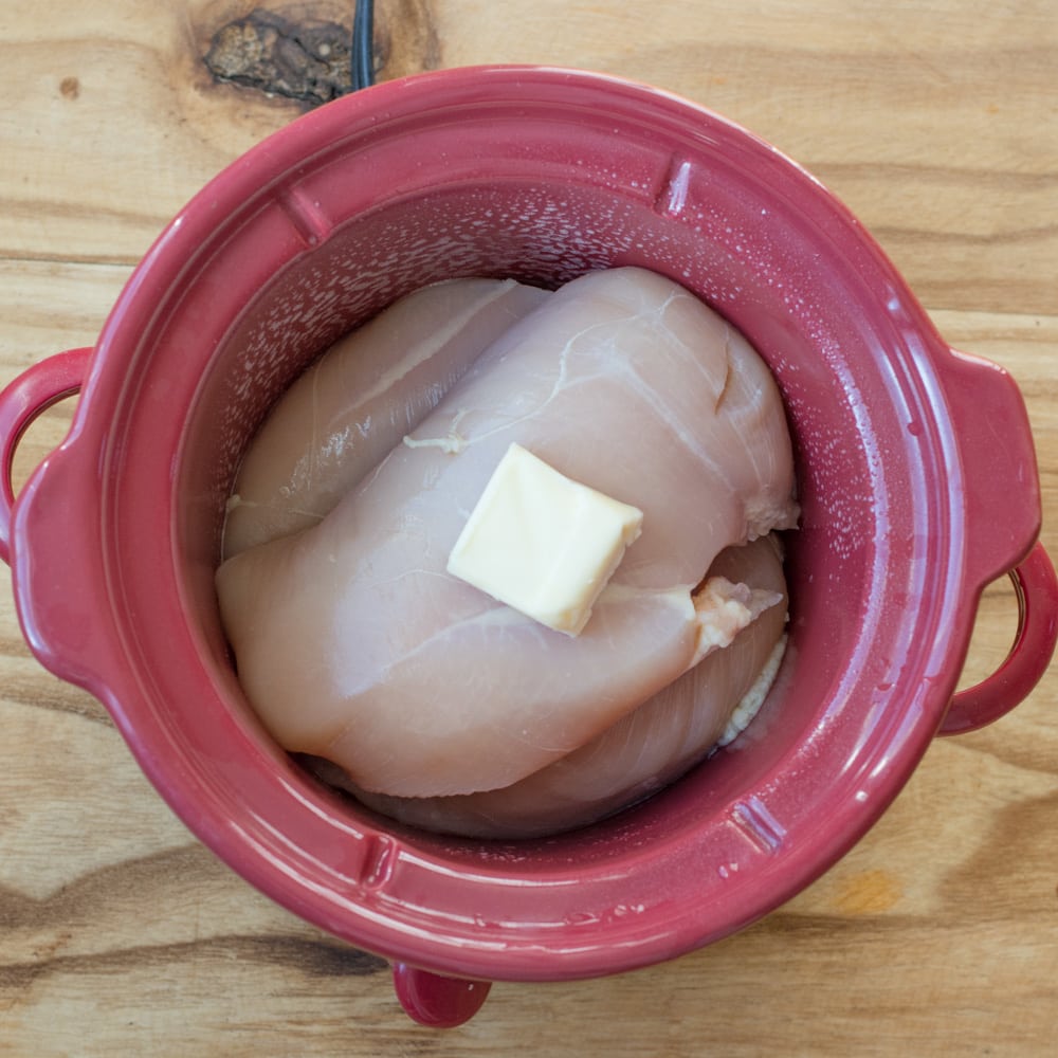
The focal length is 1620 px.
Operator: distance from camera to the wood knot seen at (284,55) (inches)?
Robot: 21.9 inches
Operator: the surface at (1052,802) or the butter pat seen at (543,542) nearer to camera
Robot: the butter pat seen at (543,542)
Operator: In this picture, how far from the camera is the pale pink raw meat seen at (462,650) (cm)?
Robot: 46.2 centimetres
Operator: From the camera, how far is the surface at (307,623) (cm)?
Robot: 47.1 centimetres
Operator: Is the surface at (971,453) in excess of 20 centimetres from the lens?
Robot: yes
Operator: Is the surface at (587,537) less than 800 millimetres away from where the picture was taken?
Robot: yes
